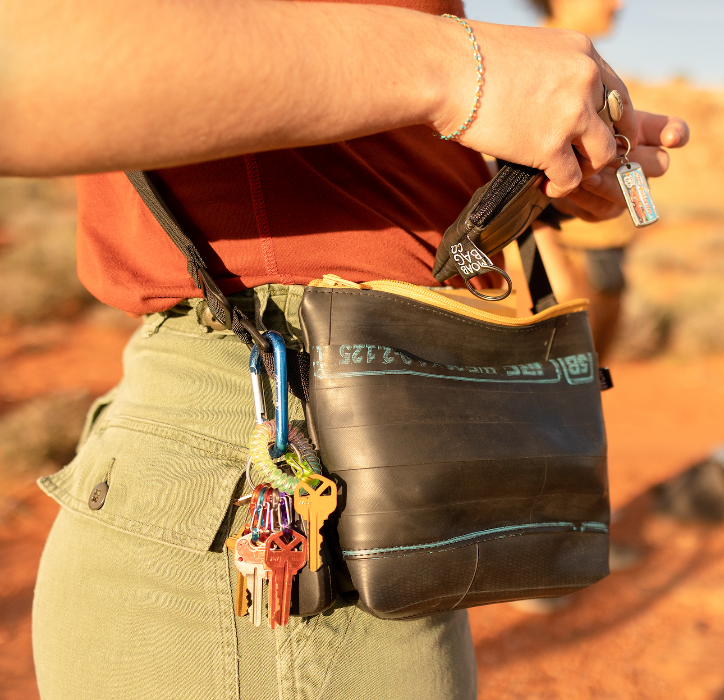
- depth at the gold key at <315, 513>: 21.4 inches
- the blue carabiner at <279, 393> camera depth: 21.5 inches
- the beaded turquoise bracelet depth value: 20.0 inches
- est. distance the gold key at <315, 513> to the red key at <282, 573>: 1.5 inches
